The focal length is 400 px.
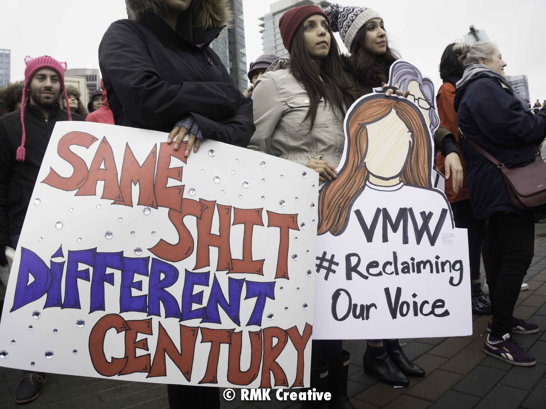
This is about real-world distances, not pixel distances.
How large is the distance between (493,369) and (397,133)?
4.95ft

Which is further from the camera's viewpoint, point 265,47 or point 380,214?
point 265,47

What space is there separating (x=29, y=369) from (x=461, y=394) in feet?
6.18

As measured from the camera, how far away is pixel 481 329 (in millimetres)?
2844

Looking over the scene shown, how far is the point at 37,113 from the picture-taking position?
2438 millimetres

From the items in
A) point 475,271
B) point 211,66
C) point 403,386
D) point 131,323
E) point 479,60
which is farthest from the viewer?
point 475,271

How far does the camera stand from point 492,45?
8.27 feet

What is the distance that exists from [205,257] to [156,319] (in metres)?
0.24

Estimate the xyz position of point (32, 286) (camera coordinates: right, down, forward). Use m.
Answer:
(-0.68, 0.23, 1.14)

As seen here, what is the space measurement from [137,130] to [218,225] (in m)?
0.40

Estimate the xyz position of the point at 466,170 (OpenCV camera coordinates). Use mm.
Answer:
(1358, -239, 2787)

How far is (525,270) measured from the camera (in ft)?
7.69

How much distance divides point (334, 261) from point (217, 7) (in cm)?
112

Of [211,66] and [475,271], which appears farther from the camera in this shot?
[475,271]

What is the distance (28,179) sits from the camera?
7.62 feet

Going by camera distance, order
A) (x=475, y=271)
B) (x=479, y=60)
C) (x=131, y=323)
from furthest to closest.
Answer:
(x=475, y=271), (x=479, y=60), (x=131, y=323)

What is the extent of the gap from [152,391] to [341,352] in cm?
118

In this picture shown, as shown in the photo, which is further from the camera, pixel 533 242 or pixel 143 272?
pixel 533 242

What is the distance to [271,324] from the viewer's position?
1286mm

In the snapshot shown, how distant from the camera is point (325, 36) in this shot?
1843mm

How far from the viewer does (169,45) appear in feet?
4.82

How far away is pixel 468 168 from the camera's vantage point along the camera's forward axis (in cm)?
255

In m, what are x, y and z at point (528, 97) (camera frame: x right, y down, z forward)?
(1.65, -0.69, 2.56)
